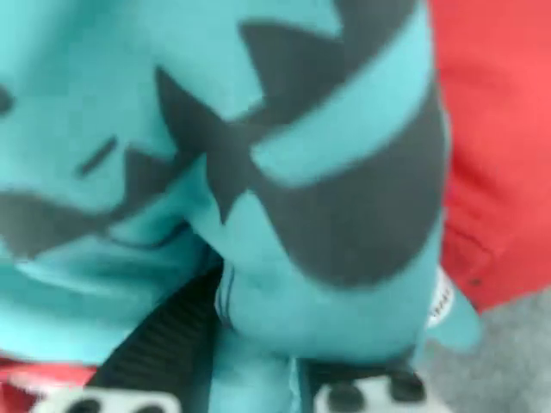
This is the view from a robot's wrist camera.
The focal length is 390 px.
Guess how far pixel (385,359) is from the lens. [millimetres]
approx. 93 mm
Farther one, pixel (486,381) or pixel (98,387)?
pixel (486,381)
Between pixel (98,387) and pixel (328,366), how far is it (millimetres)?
approx. 49 mm
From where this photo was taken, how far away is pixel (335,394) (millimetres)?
approx. 77 mm
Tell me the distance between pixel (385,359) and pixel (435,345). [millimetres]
approx. 112 mm
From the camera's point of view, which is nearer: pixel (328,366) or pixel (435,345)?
pixel (328,366)
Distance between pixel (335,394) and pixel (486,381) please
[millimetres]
approx. 160 mm
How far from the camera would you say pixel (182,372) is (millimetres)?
approx. 85 mm
